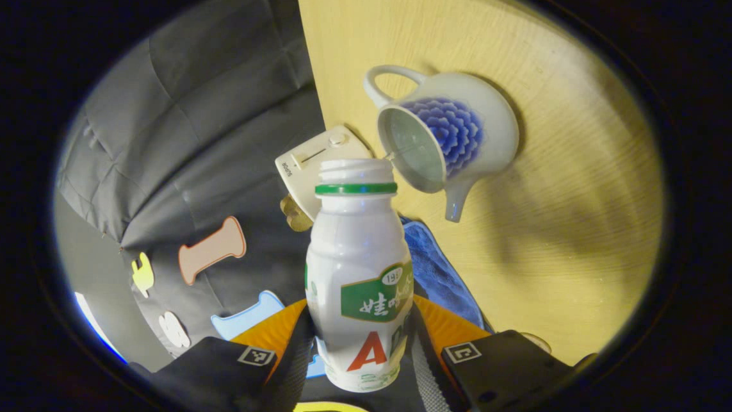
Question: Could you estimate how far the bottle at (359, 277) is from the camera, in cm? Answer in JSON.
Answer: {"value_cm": 8.3}

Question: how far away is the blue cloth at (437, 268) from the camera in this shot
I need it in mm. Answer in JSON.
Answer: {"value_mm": 364}

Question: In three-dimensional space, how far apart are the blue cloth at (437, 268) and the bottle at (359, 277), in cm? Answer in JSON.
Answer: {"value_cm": 32.9}

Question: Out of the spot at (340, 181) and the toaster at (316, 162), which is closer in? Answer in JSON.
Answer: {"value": "spot at (340, 181)"}

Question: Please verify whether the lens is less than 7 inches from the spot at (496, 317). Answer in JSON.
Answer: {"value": false}

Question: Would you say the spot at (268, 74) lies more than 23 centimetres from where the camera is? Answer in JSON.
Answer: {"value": true}

